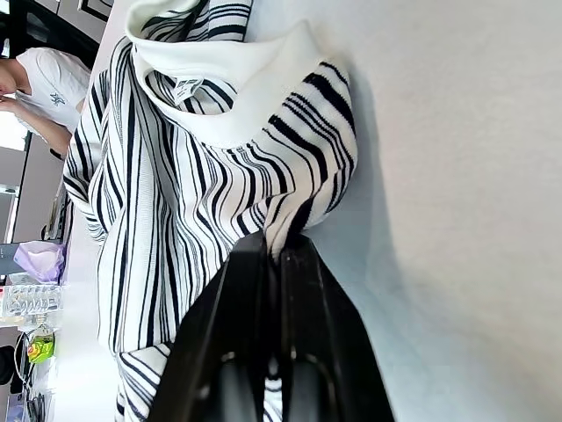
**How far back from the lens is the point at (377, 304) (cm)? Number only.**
9

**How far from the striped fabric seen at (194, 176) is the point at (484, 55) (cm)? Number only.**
14

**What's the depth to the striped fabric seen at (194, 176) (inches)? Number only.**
6

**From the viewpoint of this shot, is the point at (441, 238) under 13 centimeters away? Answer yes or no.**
Yes.

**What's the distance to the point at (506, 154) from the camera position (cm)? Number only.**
7

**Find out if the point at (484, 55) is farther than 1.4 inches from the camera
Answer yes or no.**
Yes.

